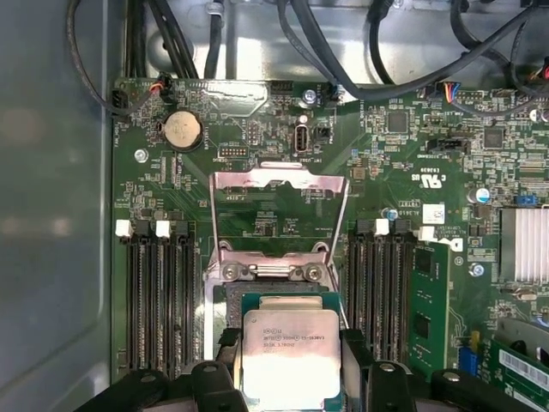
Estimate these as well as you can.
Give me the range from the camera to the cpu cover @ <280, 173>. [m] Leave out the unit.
0.193
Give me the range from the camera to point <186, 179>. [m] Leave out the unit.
0.192
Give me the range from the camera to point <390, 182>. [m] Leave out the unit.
0.197
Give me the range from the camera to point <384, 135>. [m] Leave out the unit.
0.197
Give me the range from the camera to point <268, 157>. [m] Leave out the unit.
0.194
